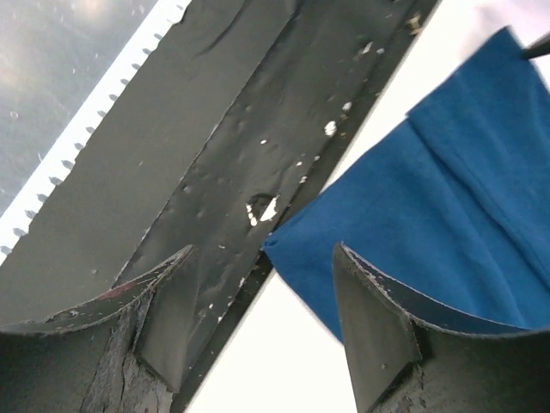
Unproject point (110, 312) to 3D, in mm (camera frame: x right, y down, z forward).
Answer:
(-39, 24, 79)

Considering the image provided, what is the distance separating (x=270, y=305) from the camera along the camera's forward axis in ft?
0.652

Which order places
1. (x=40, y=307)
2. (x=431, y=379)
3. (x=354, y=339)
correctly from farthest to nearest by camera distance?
1. (x=40, y=307)
2. (x=354, y=339)
3. (x=431, y=379)

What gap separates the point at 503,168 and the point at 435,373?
0.213 meters

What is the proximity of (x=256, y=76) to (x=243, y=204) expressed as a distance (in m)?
0.077

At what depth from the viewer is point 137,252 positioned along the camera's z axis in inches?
7.28

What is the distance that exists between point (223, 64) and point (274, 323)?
6.12 inches

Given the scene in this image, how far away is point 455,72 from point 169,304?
227 mm

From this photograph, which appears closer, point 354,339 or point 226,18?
point 354,339

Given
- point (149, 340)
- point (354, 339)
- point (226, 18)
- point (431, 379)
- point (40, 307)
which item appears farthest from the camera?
point (226, 18)

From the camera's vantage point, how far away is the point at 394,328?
3.02 inches

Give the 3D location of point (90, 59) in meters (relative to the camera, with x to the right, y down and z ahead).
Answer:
(-0.104, -0.084, 0.188)

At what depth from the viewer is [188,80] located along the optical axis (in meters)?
0.194

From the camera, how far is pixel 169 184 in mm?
189

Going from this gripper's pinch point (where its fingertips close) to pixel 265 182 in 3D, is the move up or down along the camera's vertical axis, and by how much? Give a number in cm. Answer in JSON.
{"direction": "up", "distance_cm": 3.6}

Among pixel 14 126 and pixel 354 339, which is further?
pixel 14 126

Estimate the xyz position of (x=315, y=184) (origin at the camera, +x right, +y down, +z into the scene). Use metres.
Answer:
(0.025, -0.015, 0.207)

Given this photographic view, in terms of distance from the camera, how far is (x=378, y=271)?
0.115 m

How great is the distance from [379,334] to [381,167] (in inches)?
5.56

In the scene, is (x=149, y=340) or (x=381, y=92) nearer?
(x=149, y=340)

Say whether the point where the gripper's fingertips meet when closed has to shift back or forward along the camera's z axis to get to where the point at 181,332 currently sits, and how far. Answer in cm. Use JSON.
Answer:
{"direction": "back", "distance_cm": 3.3}

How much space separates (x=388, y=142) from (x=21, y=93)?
21.2 centimetres

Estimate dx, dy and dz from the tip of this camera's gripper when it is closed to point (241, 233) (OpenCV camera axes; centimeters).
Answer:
(-1.6, -0.6, 4.7)

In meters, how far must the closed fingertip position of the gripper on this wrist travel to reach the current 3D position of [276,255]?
0.050

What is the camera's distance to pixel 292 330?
0.655 ft

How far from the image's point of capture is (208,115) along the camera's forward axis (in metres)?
0.195

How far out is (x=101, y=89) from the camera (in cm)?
18.7
